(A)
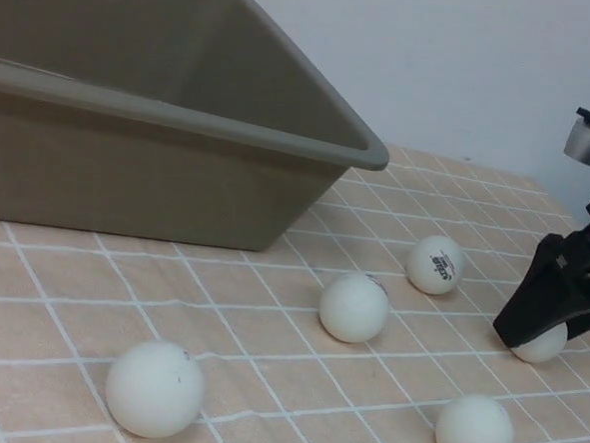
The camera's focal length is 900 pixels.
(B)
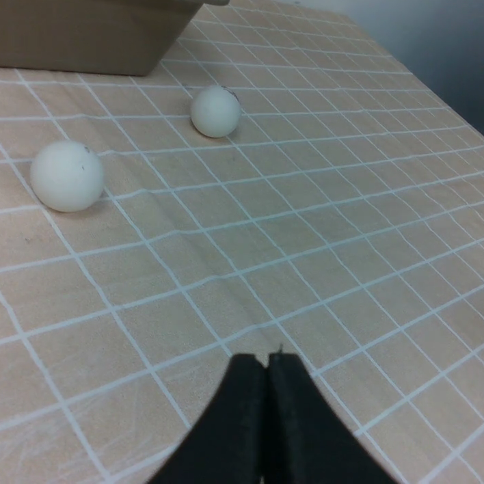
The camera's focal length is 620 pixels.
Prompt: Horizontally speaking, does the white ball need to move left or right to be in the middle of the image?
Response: Right

